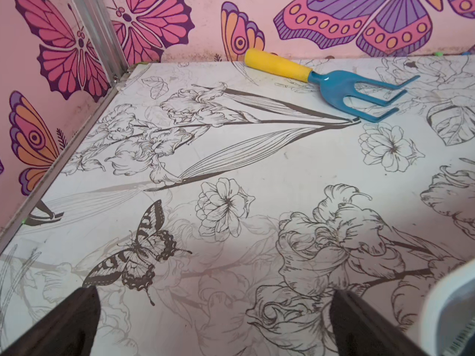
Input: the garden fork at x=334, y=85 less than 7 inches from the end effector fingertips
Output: no
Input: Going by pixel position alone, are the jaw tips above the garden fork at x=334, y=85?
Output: no
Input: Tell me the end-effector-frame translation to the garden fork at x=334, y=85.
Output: right by 5.8 inches, then up by 1.1 inches, then forward by 10.0 inches
